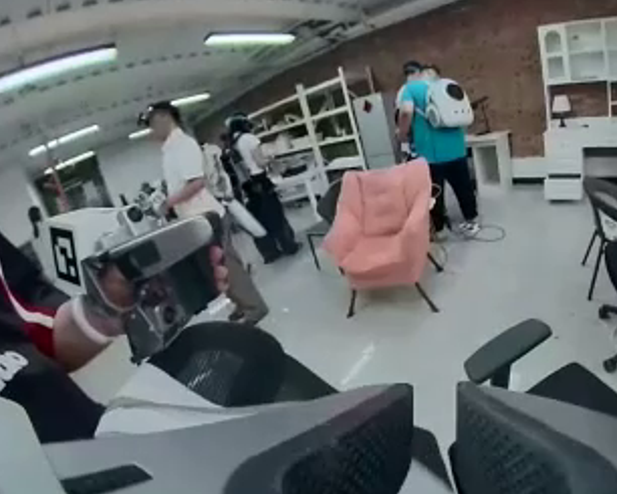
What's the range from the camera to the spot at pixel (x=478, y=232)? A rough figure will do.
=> about 2.7 m
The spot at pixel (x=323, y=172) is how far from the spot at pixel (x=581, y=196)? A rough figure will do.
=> about 4.2 m
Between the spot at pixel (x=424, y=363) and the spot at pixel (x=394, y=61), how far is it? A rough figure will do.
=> about 4.6 m
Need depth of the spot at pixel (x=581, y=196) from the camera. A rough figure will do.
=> about 2.4 m
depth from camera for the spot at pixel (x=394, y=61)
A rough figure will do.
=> about 4.4 m
